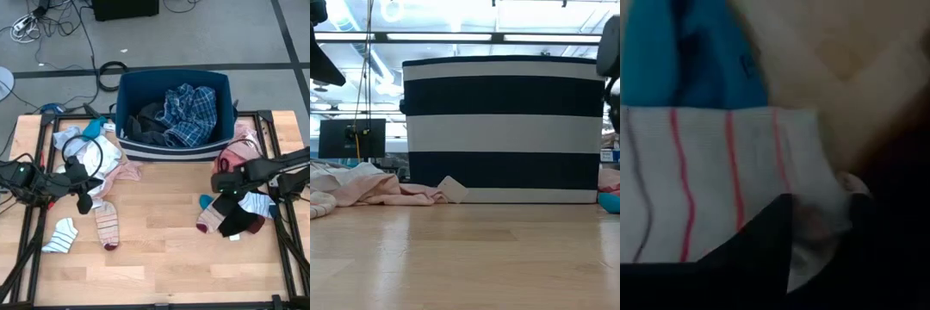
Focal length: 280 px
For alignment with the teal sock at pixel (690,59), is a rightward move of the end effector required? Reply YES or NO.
NO
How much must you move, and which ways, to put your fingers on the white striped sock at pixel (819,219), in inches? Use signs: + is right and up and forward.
(-0.1, -0.1, -0.2)
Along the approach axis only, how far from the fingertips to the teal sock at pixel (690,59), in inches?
0.5
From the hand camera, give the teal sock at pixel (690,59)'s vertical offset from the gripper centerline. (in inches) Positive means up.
+2.1
